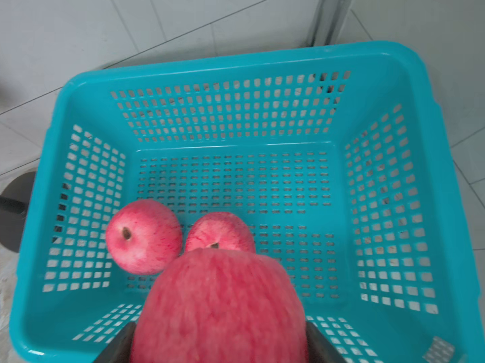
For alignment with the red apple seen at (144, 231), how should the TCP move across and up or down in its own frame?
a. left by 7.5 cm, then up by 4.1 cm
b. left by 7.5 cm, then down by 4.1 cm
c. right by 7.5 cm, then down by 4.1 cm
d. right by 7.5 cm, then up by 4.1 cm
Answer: b
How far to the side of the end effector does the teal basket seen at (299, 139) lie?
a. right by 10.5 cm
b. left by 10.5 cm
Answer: a
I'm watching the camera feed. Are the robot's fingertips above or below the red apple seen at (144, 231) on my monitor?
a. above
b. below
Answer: b
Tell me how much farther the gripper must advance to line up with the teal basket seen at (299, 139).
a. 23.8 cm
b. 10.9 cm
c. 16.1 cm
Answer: a
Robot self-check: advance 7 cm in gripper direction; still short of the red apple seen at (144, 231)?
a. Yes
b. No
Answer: a
